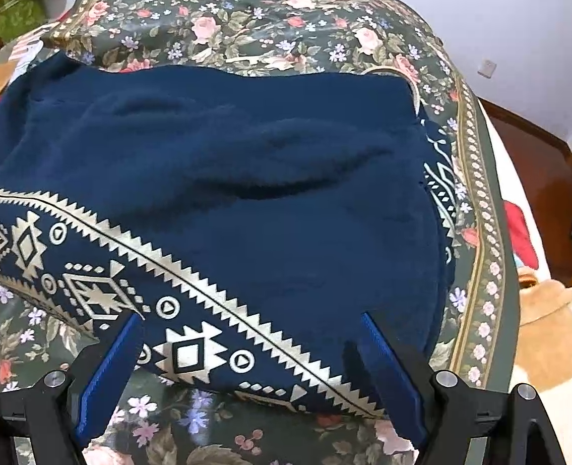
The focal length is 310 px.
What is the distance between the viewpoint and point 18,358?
0.137 meters

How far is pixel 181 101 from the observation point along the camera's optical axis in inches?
7.10

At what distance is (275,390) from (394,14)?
1.884 feet

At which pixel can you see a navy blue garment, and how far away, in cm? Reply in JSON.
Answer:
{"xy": [232, 184], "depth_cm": 15.9}

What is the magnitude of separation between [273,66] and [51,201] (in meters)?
0.243

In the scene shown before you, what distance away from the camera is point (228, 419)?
0.142 m

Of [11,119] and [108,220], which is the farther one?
[11,119]

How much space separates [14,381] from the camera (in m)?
0.122

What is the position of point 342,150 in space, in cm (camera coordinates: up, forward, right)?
(4.8, 17.8, 3.4)

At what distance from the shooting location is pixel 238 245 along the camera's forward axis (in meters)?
0.154

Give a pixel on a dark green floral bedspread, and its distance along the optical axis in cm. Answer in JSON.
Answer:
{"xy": [257, 17], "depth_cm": 40.3}

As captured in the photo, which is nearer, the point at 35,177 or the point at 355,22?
the point at 35,177

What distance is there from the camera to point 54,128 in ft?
0.580

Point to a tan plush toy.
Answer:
(552,345)

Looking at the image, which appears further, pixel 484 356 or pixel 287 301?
pixel 484 356

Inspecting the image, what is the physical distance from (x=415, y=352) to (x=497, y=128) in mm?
1723

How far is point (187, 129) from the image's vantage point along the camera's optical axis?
0.165 metres

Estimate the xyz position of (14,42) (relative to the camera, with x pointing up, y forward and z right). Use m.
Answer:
(0.670, 0.594, -0.896)

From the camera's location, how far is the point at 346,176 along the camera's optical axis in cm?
17.6

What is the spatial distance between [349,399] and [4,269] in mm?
221
